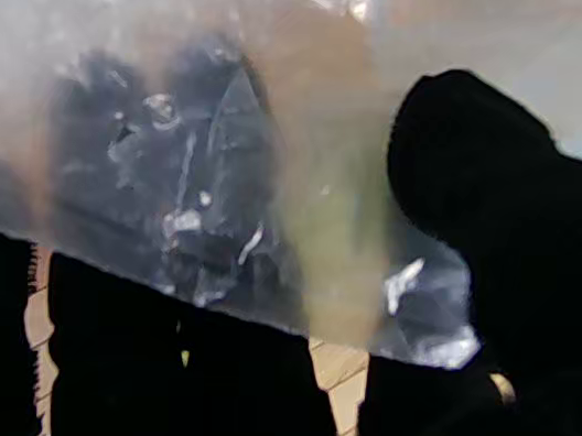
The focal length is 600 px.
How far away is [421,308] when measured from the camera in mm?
118

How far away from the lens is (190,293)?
11.5 centimetres

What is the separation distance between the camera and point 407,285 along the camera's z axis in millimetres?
117

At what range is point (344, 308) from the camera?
0.389ft

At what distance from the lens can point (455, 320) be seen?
0.12 meters

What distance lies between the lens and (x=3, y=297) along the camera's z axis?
102mm
